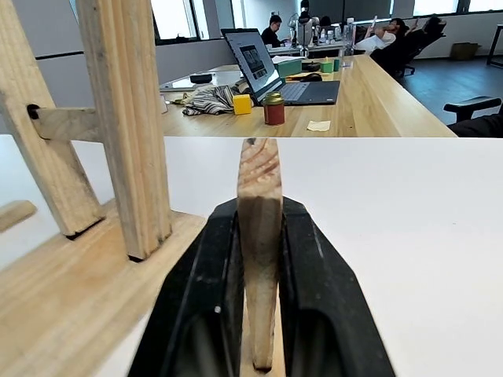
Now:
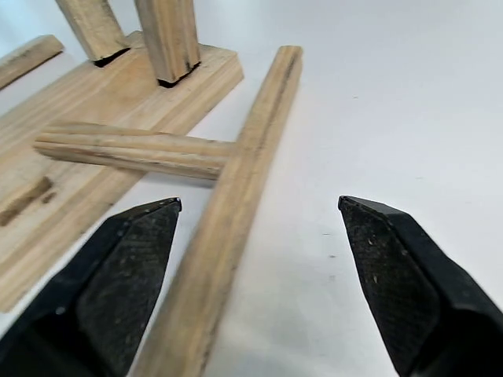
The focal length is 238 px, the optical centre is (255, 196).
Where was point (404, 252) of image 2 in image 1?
on the gripper
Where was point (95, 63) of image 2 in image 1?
[67, 236]
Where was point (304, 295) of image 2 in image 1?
out of view
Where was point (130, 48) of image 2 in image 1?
[105, 217]
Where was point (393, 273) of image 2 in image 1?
on the gripper
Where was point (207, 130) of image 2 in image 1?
hidden
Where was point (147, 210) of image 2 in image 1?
on the gripper
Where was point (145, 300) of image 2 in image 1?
on the gripper
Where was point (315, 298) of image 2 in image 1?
out of view
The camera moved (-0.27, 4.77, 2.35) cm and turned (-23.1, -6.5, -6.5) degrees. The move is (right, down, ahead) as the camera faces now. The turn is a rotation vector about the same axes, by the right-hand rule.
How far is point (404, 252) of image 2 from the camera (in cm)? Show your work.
In image 1: it moves with the camera, so can't triangulate
Depth ≈ 5.9 cm
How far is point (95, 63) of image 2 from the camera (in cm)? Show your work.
In image 1: (67, 236)
Lens distortion: small
Corrected for the turn = (67, 236) rotated by (23.1, 6.5, 6.5) degrees = (105, 120)
Shift in y = 120 - 63 = 57 px
Pixels from centre = 120 - 196 = -76 px
Depth = (focal length * move down - pixels from centre * move ahead) / shift = (238 * 4.77 - (-76) * 2.35) / 57 = (1135.26 - (-178.6)) / 57 = 1313.86 / 57 = 23.1 cm
